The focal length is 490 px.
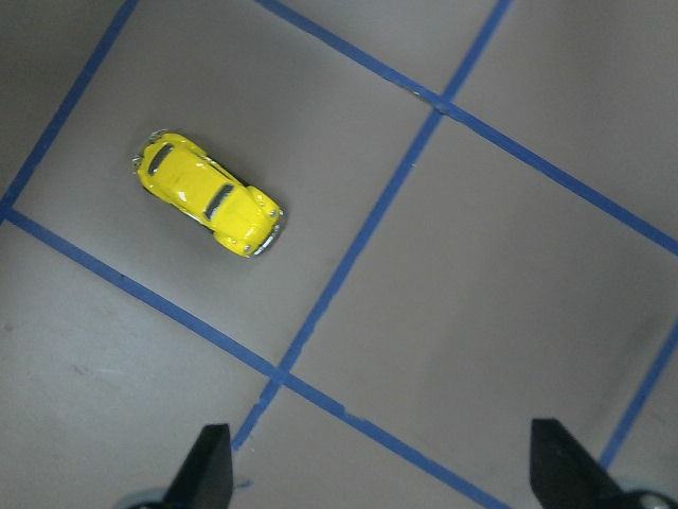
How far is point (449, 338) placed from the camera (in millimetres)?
373

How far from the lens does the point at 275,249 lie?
37.3 centimetres

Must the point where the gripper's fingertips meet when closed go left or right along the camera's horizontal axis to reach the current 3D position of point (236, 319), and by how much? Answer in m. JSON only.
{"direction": "left", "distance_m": 0.093}

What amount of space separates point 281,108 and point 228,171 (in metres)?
0.063

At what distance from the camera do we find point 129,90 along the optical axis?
374 millimetres

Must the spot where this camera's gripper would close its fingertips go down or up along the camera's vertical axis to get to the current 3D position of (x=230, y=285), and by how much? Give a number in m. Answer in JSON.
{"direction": "up", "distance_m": 0.034}

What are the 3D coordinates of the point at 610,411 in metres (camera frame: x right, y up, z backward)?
(0.203, -0.123, -0.374)

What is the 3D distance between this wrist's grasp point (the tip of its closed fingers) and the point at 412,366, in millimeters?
218

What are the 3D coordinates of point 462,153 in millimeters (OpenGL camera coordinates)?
(90, 75, -378)

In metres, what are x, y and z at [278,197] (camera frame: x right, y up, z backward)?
(-0.052, 0.041, -0.375)

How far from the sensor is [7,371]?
365 mm

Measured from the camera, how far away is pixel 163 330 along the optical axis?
36.9cm

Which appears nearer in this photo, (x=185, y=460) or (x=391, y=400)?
(x=185, y=460)

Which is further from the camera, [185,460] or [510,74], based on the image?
[510,74]

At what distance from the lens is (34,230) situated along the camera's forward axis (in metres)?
0.369

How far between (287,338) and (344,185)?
125 millimetres

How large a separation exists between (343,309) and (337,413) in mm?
78

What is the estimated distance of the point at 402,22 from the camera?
380mm

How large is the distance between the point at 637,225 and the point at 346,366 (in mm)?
250

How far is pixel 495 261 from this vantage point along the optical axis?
0.376m

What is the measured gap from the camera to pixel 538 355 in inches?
14.72

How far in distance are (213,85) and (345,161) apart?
0.117 m

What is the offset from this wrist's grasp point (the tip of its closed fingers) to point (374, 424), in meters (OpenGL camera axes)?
(0.011, -0.071, -0.210)

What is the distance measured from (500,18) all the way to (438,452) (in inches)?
13.32

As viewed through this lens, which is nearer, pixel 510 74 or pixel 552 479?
pixel 552 479
